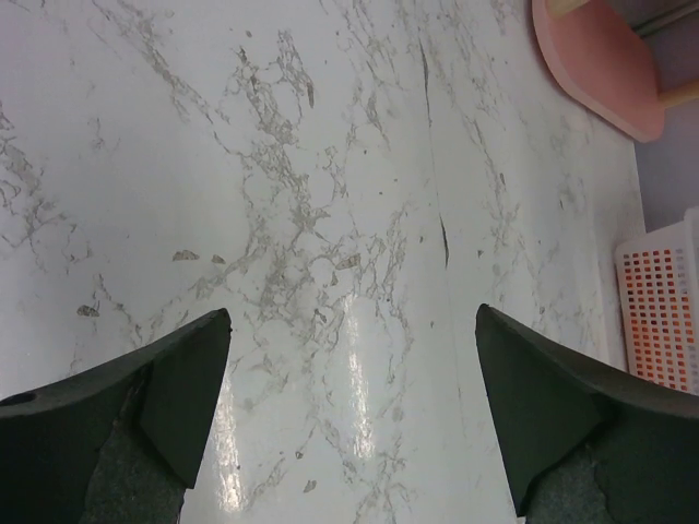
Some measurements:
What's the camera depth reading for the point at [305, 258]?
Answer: ~32.1 centimeters
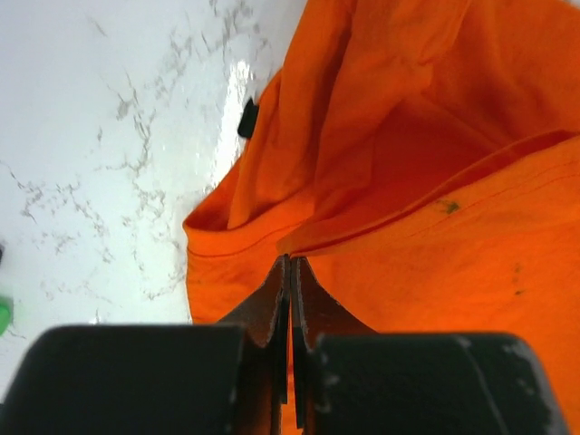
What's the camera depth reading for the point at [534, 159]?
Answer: ~13.7 centimeters
